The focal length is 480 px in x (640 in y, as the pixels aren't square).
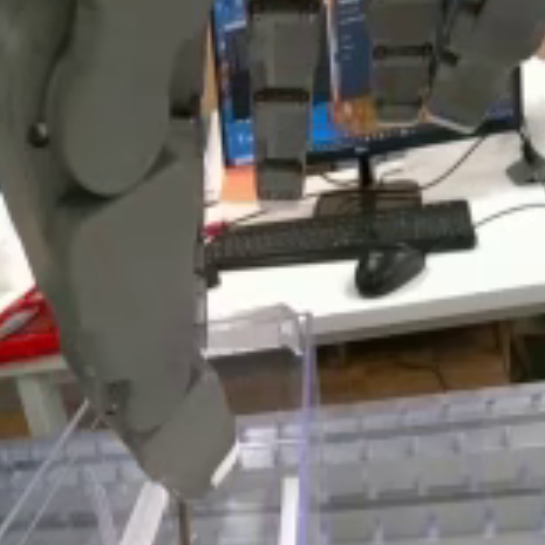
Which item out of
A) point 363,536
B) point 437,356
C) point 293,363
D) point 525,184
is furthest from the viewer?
point 437,356

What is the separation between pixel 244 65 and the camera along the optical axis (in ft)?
3.067

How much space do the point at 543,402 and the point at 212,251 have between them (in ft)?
2.015

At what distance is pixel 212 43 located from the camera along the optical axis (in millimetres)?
944

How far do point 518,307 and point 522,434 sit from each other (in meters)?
0.344

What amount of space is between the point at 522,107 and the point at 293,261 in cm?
44.1

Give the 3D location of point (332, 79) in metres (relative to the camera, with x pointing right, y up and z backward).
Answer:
(0.109, 0.268, -0.899)

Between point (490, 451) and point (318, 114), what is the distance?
723mm

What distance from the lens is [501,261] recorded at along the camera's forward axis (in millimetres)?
618

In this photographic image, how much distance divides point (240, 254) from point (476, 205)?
0.401 metres

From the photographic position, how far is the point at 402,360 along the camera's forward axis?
1921 mm

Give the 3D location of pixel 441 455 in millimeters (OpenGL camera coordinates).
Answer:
(89, -73, -256)

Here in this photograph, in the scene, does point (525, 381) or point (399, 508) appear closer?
point (399, 508)

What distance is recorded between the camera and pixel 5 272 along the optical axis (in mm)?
896

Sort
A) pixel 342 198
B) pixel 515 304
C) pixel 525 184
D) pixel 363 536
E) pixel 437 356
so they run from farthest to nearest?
pixel 437 356 → pixel 342 198 → pixel 525 184 → pixel 515 304 → pixel 363 536

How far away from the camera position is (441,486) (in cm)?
23.9

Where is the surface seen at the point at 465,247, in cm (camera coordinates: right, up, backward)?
(26.6, 2.5, -67.3)

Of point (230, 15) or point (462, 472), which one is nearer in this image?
point (462, 472)

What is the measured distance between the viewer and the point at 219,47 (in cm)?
94.1

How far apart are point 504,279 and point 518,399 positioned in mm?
327

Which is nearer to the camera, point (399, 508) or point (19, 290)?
point (399, 508)

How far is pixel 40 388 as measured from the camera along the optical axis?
0.641m

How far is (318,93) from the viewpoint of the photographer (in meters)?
0.908
